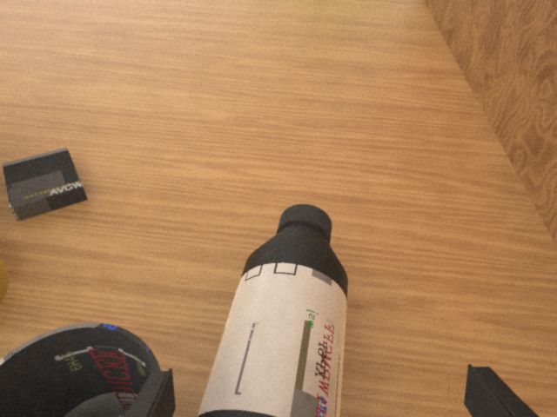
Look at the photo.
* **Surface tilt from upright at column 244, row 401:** 74°
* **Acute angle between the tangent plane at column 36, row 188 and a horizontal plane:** 0°
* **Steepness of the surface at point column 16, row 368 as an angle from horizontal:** 86°
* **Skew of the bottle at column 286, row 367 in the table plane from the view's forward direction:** 9°
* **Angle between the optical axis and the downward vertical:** 47°
